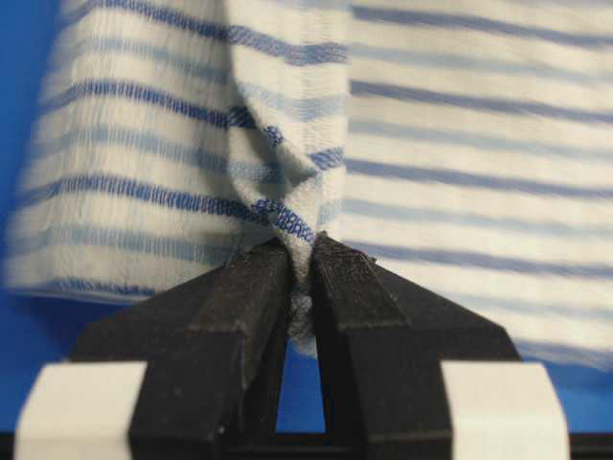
closer to camera (the spot at [94, 310] vs the spot at [165, 349]) ... The spot at [165, 349].
camera proximity the spot at [611, 56] vs the spot at [370, 386] ... The spot at [370, 386].
depth at the spot at [359, 414] ... 7.0 cm.
straight-line distance the spot at [152, 420] to the spot at [177, 435] ... 0.4 cm.
distance from camera to the spot at [152, 420] ... 6.6 cm.
